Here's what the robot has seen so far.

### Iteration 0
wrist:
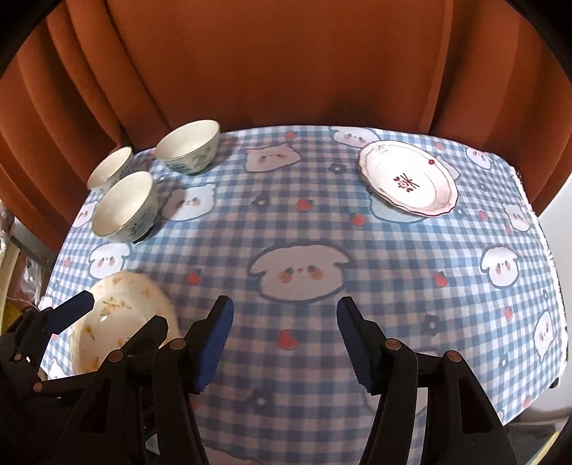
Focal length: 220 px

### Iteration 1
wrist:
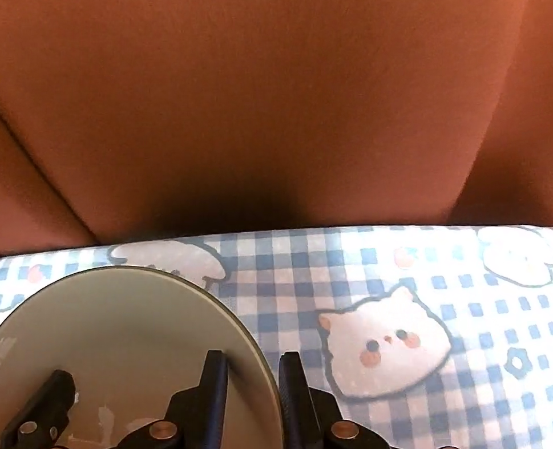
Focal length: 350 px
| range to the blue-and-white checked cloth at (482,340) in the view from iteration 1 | 23.6 cm |
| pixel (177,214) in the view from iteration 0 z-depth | 32.5 cm |
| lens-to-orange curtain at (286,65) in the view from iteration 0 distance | 30.2 cm |
